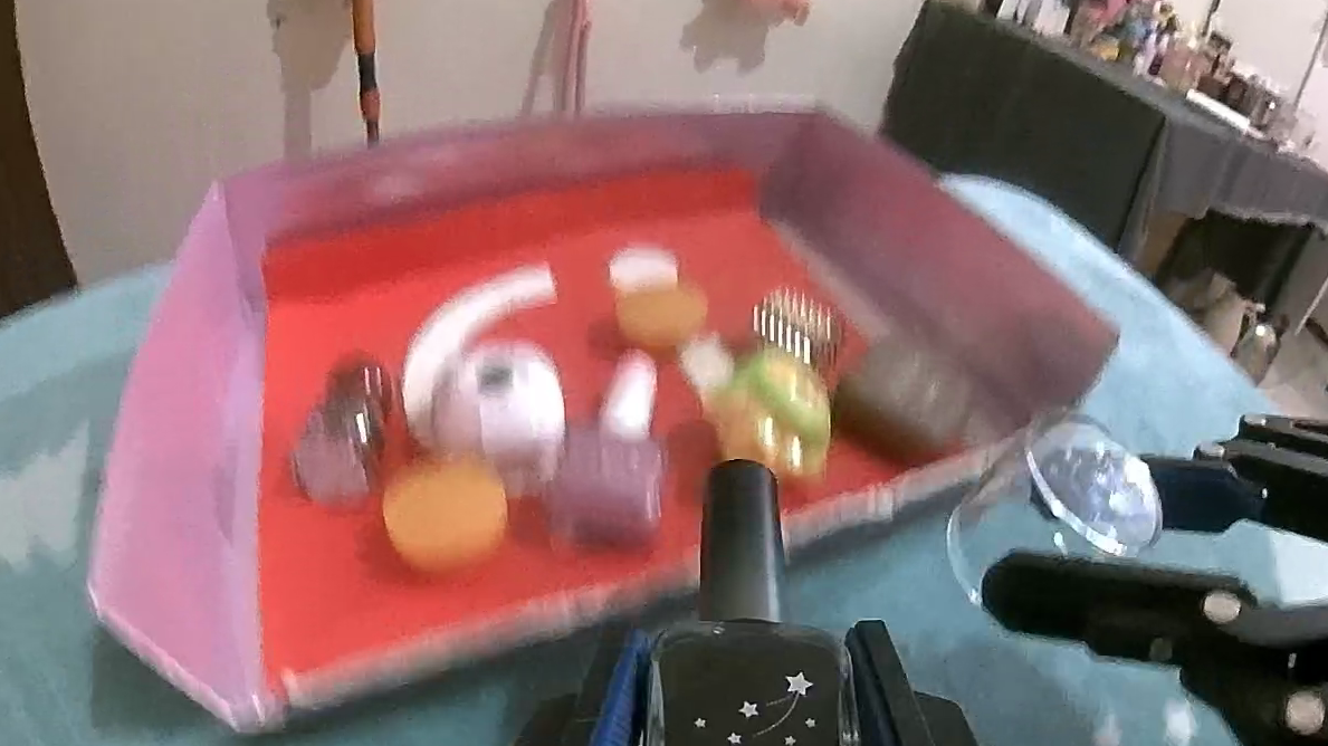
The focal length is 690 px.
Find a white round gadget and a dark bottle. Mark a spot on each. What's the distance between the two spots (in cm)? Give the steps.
White round gadget: at (496, 405), depth ≈ 20.7 cm
Dark bottle: at (750, 738), depth ≈ 10.1 cm
Difference across the image ≈ 9.9 cm
Depth difference = 20.7 - 10.1 = 10.6 cm
Straight-line distance = √(difference across the image² + depth difference²) = √(9.9² + 10.6²) = 14.5 cm
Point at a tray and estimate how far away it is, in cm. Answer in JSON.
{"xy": [222, 577], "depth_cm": 16.2}
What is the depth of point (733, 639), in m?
0.113
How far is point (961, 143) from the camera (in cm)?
128.8
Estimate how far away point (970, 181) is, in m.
0.481
